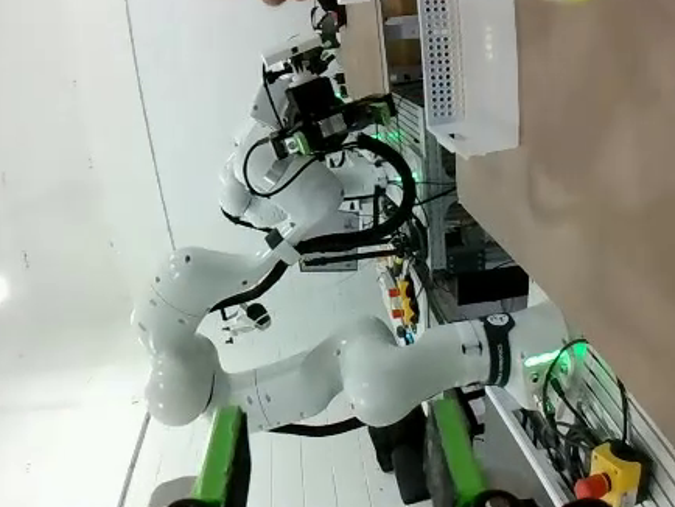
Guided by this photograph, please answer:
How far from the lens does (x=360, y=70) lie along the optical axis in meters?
1.893

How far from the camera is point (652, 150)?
1.362ft

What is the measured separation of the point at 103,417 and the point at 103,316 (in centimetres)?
141.1

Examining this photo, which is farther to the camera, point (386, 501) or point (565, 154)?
point (386, 501)

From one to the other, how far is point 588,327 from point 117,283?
14.096 feet

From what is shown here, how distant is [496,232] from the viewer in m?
0.840

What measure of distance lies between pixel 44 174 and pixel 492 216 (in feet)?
13.005

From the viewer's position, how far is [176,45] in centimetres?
380.2

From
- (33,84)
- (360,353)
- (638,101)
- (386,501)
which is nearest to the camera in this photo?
(638,101)

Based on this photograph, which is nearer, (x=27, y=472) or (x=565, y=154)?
(x=565, y=154)

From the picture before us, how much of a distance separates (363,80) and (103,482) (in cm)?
236.8

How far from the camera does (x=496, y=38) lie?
64.6 cm

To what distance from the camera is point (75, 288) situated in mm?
4265

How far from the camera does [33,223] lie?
399.9 centimetres

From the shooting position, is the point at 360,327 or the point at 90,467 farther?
the point at 90,467

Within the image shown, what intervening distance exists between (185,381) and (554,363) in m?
0.597

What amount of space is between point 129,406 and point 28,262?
1.722 metres

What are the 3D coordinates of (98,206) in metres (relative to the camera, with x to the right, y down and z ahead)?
(-1.843, -0.383, 4.083)

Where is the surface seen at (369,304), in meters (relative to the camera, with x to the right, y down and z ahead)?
(0.212, 0.333, 3.710)

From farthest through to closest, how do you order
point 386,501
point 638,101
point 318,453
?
point 318,453
point 386,501
point 638,101

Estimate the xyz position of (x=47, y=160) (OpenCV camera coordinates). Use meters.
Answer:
(-2.202, -0.730, 3.865)

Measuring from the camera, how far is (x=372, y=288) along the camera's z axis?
382.5 centimetres

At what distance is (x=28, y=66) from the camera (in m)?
3.574
